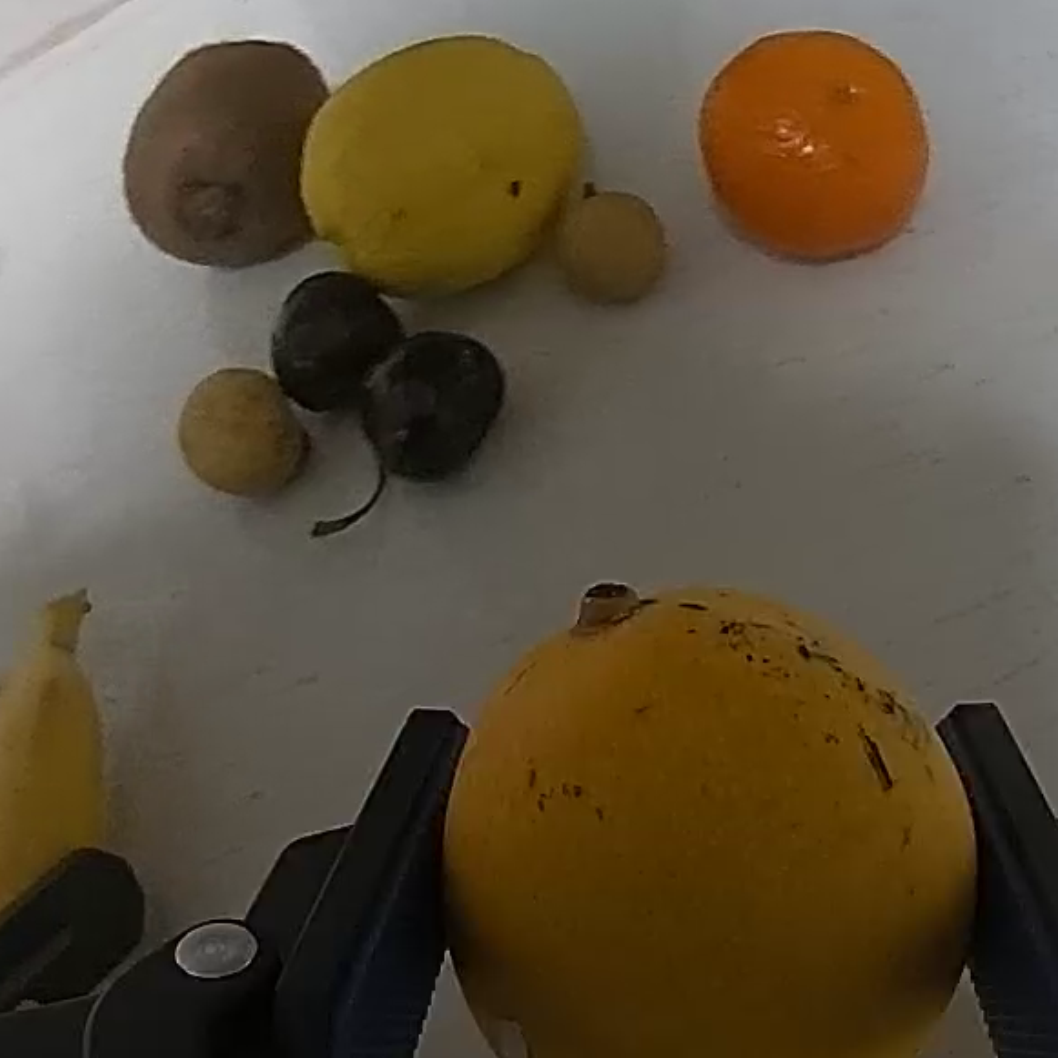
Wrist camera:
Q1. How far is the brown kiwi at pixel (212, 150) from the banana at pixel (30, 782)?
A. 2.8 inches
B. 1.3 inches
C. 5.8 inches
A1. C.

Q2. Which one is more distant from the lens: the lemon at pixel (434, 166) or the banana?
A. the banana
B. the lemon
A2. B.

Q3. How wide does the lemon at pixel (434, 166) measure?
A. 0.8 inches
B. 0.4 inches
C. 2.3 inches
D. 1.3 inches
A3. C.

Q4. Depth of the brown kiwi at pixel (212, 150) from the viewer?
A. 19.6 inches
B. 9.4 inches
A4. B.

